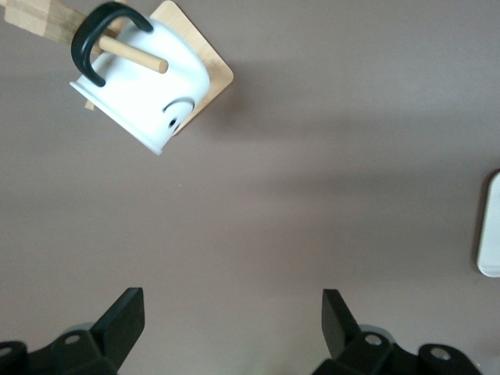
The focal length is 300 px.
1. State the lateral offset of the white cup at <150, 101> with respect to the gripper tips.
7.2 cm left
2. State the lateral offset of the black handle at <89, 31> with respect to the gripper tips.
9.9 cm left
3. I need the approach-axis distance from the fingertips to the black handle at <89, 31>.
5.2 cm
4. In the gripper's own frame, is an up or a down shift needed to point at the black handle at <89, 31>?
up
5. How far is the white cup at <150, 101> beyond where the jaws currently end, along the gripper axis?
9.0 cm
